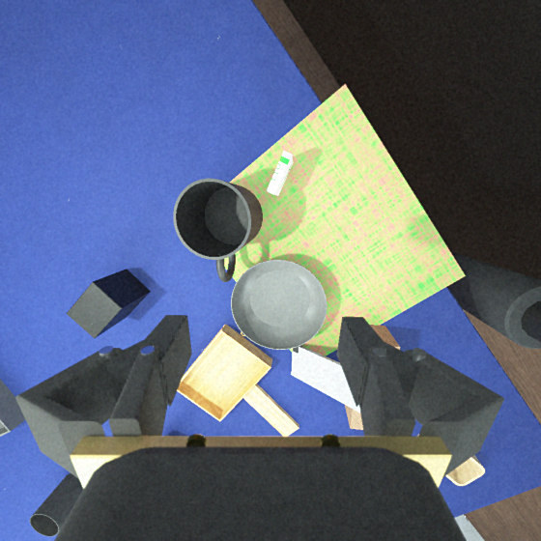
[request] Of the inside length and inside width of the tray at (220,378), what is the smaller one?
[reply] 9.0 cm
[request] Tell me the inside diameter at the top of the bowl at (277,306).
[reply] 13.0 cm
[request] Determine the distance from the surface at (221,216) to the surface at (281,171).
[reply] 11.5 cm
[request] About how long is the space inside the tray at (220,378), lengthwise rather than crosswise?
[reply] 13.4 cm
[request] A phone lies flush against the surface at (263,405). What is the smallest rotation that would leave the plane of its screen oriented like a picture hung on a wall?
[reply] 90 degrees
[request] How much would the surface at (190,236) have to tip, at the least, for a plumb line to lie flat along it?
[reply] 0 degrees
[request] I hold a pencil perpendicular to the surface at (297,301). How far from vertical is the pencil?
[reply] 0 degrees
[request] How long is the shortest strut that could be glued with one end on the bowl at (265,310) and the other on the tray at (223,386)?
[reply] 2.4 cm
